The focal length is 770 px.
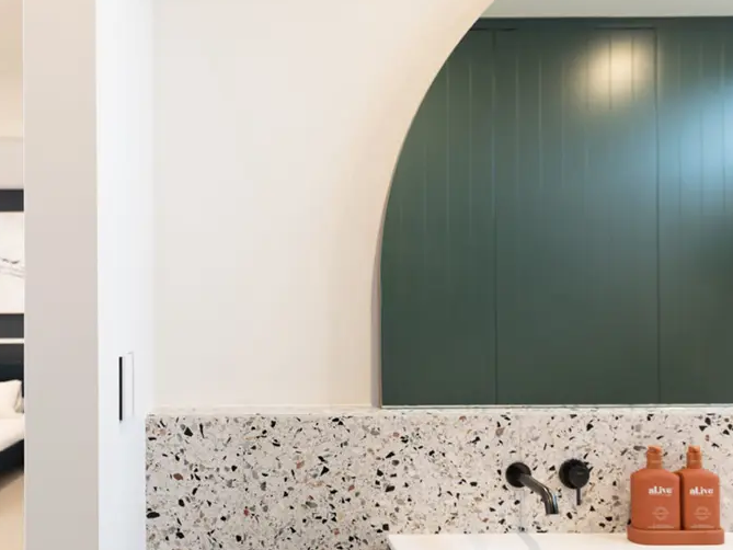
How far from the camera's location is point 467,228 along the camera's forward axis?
1552 mm

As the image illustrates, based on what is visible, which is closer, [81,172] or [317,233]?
[81,172]

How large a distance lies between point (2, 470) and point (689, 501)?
5369 millimetres

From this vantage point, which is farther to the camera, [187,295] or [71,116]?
[187,295]

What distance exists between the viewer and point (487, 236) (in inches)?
61.1

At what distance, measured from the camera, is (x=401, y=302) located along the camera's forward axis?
154 centimetres

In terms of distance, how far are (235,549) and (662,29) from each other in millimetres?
1329

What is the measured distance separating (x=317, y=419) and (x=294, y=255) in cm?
34

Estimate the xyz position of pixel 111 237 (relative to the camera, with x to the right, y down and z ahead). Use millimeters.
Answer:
(-390, -58, 1162)

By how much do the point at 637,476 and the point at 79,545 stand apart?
3.24 ft

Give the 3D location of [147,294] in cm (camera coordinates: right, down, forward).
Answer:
(-43, 4, 148)

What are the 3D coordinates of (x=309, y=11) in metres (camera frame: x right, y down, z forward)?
(-0.12, -0.54, 1.58)

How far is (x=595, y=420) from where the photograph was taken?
4.87 ft

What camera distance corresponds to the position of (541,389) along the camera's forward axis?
1.53m

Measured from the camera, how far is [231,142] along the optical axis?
1.57 metres

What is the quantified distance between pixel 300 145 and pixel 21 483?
4995 mm

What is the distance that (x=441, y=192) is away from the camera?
1549 mm

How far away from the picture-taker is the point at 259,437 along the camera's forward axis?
4.77 feet

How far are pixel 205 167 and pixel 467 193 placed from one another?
1.76 ft

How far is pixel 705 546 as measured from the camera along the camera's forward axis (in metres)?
1.42
